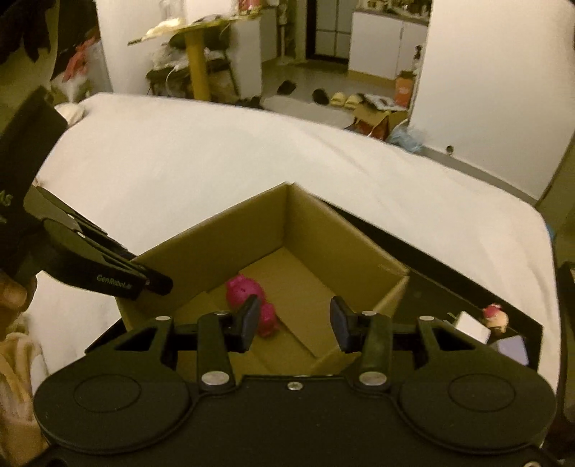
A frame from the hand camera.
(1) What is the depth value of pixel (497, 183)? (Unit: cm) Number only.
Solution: 122.8
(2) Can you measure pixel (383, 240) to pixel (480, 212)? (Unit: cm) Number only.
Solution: 23.8
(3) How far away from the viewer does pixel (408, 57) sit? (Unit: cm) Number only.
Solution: 195.3
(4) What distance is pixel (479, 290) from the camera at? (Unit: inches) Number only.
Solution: 11.3
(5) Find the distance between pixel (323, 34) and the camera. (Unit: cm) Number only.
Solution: 258.6
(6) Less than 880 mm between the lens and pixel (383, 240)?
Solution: Yep
